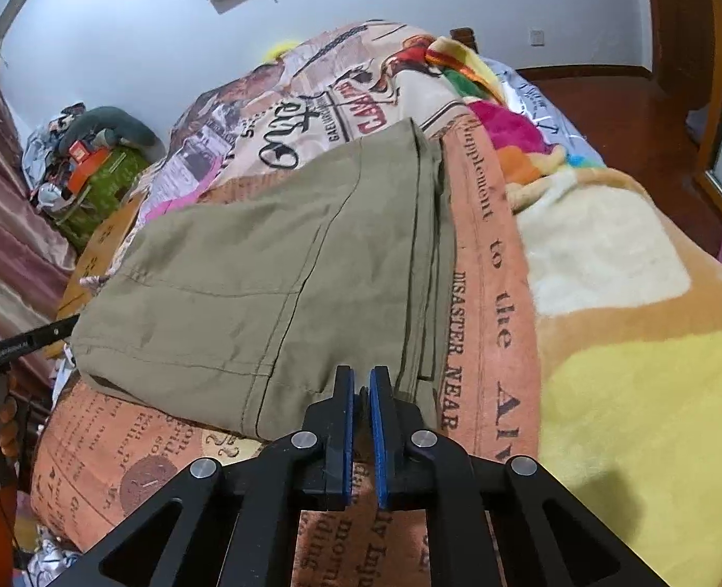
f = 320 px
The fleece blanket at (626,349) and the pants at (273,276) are eight inches apart.
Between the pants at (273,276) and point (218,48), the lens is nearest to the pants at (273,276).
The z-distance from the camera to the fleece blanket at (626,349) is five inches.
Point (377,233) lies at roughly nine inches from the camera.
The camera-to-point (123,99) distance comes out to forty-six inches.
